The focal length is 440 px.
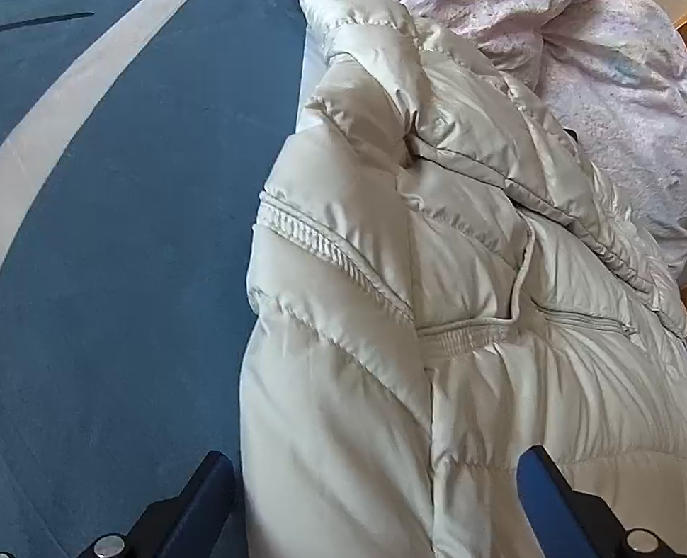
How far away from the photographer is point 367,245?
145 millimetres

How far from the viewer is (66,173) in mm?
140

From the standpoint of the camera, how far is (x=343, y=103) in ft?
0.59

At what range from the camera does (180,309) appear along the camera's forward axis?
0.452ft

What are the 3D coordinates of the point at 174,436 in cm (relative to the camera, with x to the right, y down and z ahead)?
(-4.9, 4.3, 11.3)

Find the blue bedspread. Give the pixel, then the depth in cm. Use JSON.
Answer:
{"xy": [61, 199], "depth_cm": 13.3}

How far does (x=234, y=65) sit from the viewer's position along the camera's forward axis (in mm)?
243

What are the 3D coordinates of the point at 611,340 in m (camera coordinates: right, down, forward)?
(0.178, 0.037, 0.250)

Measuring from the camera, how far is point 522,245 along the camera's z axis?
23.6 cm

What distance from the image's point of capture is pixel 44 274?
11.6cm

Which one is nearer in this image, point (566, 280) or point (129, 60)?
point (129, 60)

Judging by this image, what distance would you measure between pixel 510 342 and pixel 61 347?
17.0cm

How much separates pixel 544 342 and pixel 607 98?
54.0cm

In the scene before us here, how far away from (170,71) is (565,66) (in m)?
0.53

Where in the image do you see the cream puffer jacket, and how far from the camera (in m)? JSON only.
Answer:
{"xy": [451, 305], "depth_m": 0.160}

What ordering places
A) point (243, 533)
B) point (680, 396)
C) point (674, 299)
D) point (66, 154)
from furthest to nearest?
point (674, 299)
point (680, 396)
point (66, 154)
point (243, 533)

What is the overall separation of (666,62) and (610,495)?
2.143ft

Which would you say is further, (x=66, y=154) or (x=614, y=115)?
(x=614, y=115)

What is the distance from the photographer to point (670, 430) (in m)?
0.23
